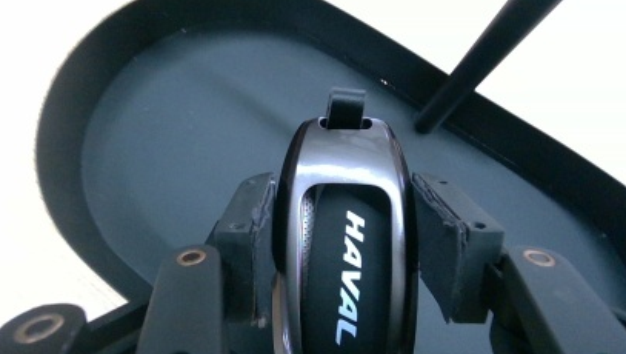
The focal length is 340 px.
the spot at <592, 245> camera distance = 16.3 cm
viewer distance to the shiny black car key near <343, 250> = 8.4 cm
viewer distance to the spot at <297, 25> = 18.5 cm
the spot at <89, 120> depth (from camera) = 16.7 cm
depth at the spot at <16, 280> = 14.7 cm
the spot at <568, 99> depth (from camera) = 18.8 cm
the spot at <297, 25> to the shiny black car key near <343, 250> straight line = 14.4 cm
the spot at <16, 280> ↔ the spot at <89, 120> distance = 7.9 cm
